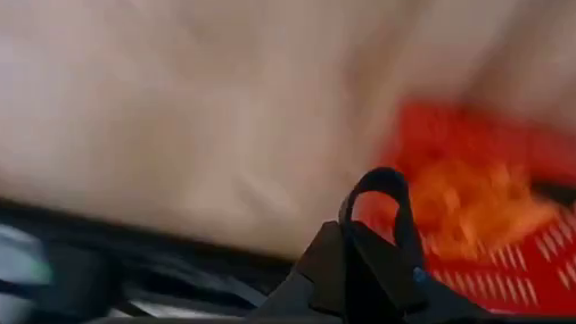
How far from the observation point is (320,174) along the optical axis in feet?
0.717

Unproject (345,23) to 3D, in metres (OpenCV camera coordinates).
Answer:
(0.025, -0.060, 0.162)

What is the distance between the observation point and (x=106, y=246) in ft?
0.791

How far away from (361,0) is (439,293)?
0.130 metres

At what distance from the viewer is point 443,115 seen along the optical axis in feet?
0.593

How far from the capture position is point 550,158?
172 mm

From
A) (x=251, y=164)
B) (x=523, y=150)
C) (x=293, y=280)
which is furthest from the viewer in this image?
(x=251, y=164)

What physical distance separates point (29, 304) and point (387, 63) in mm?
232

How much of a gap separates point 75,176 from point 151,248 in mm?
66

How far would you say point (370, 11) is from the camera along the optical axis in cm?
15.8

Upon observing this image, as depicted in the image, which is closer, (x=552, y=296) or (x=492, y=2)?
(x=492, y=2)

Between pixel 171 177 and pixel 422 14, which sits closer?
pixel 422 14

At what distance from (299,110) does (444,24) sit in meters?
0.077

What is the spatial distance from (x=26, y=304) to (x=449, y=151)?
243mm

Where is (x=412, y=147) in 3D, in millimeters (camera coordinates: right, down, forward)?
(63, -7, 183)

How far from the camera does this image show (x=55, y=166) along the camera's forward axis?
22.9 cm

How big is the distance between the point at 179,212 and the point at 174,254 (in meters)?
0.030

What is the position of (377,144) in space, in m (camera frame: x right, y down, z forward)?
(0.049, -0.009, 0.202)

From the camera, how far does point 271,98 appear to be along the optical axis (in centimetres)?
18.8

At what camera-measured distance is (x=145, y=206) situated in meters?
0.248

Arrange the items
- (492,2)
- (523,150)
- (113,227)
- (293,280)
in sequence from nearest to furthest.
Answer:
(293,280) → (492,2) → (523,150) → (113,227)

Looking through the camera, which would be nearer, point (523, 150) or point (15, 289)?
point (523, 150)

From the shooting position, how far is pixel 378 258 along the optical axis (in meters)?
0.078
